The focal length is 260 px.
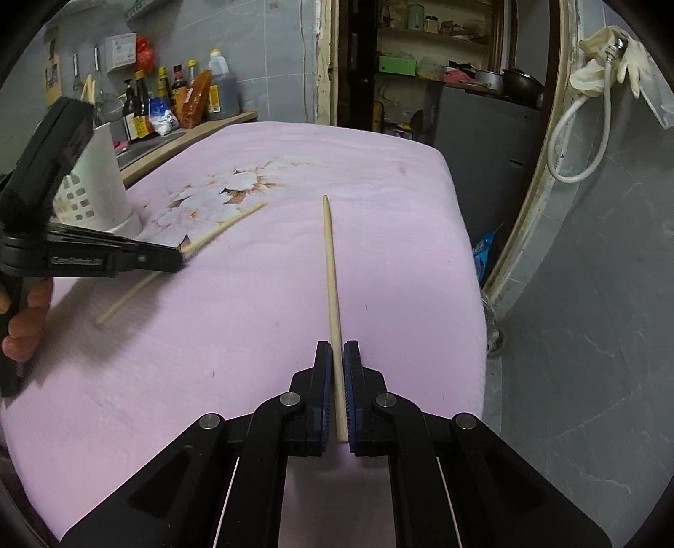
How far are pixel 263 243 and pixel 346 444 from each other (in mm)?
153

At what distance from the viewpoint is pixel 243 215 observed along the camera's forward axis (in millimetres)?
228

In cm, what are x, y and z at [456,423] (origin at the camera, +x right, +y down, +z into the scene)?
(3.7, 4.3, 6.4)

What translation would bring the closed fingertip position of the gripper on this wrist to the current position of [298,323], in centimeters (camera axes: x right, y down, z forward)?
(-2.1, -1.3, 1.6)

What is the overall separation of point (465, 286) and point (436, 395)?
8.2cm

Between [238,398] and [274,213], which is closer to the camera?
[238,398]

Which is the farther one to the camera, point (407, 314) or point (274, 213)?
point (274, 213)

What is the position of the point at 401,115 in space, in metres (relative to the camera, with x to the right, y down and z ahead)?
(0.492, -1.216, 1.575)

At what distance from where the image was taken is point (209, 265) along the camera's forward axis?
0.180 m

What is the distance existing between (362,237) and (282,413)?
0.489ft

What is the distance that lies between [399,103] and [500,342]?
168.8 centimetres

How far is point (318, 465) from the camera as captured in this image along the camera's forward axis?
92 millimetres

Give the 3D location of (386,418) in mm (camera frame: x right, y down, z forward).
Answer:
(16, 42, 71)

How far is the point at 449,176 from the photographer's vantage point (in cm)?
32.0

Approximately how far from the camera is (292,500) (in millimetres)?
79

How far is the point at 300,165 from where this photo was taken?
1.008ft

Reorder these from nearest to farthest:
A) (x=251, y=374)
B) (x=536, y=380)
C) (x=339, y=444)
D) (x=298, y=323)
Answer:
(x=339, y=444) → (x=251, y=374) → (x=298, y=323) → (x=536, y=380)

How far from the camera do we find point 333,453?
0.096m

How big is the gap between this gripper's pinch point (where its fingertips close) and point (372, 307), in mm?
37

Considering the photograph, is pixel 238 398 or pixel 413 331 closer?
pixel 238 398

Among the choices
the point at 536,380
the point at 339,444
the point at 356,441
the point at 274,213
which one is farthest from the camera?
the point at 536,380

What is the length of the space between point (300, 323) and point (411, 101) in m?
1.976

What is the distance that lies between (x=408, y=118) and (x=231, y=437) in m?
2.008

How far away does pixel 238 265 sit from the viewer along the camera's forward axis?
0.590ft

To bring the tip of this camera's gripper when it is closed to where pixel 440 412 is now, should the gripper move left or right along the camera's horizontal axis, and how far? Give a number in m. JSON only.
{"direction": "right", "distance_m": 0.051}

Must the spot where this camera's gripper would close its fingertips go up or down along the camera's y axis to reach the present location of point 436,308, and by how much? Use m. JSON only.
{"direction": "up", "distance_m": 0.020}

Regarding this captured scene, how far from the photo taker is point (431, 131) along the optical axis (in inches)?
37.72
